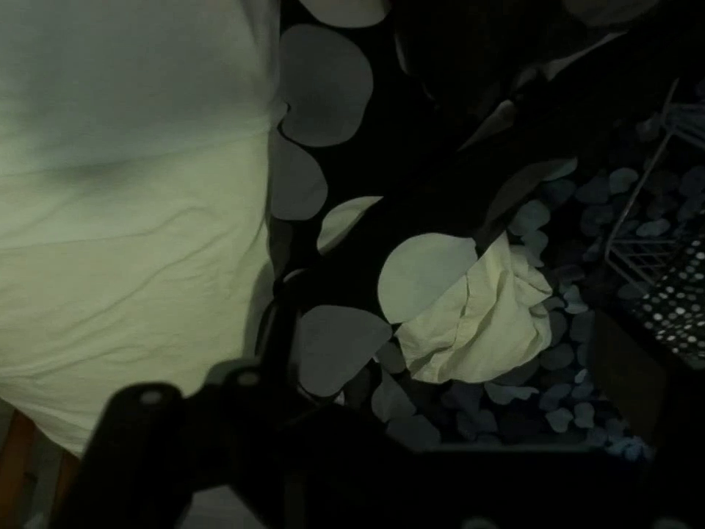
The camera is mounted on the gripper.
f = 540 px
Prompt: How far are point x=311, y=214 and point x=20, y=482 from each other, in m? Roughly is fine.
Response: 0.51m

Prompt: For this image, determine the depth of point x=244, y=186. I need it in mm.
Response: 540mm

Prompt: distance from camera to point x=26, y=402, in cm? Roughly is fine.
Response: 63cm

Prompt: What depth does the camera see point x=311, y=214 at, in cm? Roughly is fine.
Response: 51cm

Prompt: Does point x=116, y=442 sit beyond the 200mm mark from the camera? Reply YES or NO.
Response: NO

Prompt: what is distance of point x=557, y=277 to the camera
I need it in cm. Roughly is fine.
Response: 71cm

